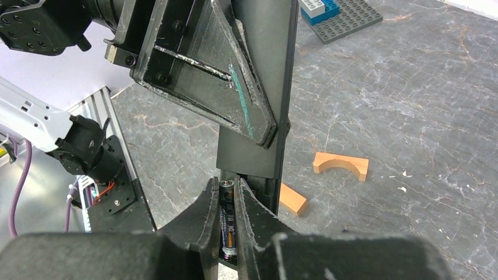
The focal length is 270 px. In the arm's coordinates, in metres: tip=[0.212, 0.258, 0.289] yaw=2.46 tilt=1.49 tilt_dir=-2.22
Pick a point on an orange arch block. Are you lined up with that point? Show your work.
Orange arch block: pixel (340, 165)
Spot straight below the gripper: (289, 275)
Offset right in the image ≈ 0.100 m
Offset up in the image ≈ 0.150 m
Image right, in the arm's axes = (cos(yaw), sin(yaw)) = (cos(2.46), sin(2.46)) = (-0.777, 0.630)
Image up, in the arm's axes = (-sin(yaw), cos(yaw)) = (-0.630, -0.777)
Move = offset right · image right + offset up · image up = 0.100 · (-0.777, 0.630) + 0.150 · (-0.630, -0.777) = (-0.172, -0.054) m
New position = tip + move = (0.212, 0.258) + (-0.172, -0.054) = (0.040, 0.204) m
Length of the move = √((-0.172)² + (-0.054)²) = 0.180 m
Lined up (within 0.02 m)? 0.180 ≥ 0.02, so no
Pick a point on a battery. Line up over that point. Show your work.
Battery: pixel (227, 217)
Spot straight below the gripper: (289, 275)
Offset right in the image ≈ 0.001 m
Offset up in the image ≈ -0.021 m (measured parallel to the ground, though from here the point appears above the landing spot)
Image right, in the arm's axes = (cos(yaw), sin(yaw)) = (cos(2.46), sin(2.46)) = (-0.777, 0.630)
Image up, in the arm's axes = (-sin(yaw), cos(yaw)) = (-0.630, -0.777)
Move = offset right · image right + offset up · image up = 0.001 · (-0.777, 0.630) + (-0.021) · (-0.630, -0.777) = (0.012, 0.017) m
New position = tip + move = (0.212, 0.258) + (0.012, 0.017) = (0.224, 0.275) m
Length of the move = √(0.012² + 0.017²) = 0.021 m
Lined up to begin with (within 0.02 m)? 0.021 ≥ 0.02, so no
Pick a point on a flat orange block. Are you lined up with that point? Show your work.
Flat orange block: pixel (292, 199)
Spot straight below the gripper: (289, 275)
Offset right in the image ≈ 0.020 m
Offset up in the image ≈ 0.099 m
Image right, in the arm's axes = (cos(yaw), sin(yaw)) = (cos(2.46), sin(2.46)) = (-0.777, 0.630)
Image up, in the arm's axes = (-sin(yaw), cos(yaw)) = (-0.630, -0.777)
Move = offset right · image right + offset up · image up = 0.020 · (-0.777, 0.630) + 0.099 · (-0.630, -0.777) = (-0.078, -0.064) m
New position = tip + move = (0.212, 0.258) + (-0.078, -0.064) = (0.134, 0.194) m
Length of the move = √((-0.078)² + (-0.064)²) = 0.101 m
Lined up (within 0.02 m)? 0.101 ≥ 0.02, so no
